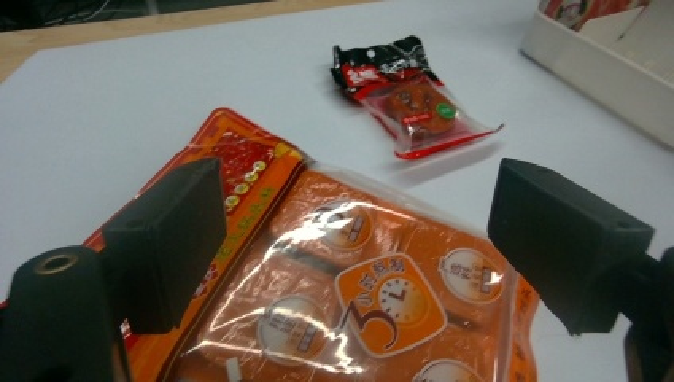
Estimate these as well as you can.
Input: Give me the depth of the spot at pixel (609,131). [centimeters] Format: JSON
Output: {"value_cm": 35.3}
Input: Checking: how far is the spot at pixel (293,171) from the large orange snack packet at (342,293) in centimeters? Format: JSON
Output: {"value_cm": 9.2}
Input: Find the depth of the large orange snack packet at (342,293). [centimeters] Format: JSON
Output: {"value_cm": 18.3}
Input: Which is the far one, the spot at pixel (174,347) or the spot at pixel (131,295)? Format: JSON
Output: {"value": "spot at pixel (174,347)"}
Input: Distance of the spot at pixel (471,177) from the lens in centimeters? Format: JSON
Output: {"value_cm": 28.2}
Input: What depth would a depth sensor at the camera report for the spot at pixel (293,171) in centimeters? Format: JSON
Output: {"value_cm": 23.6}
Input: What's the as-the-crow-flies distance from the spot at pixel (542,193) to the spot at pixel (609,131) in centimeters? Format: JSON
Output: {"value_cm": 36.3}
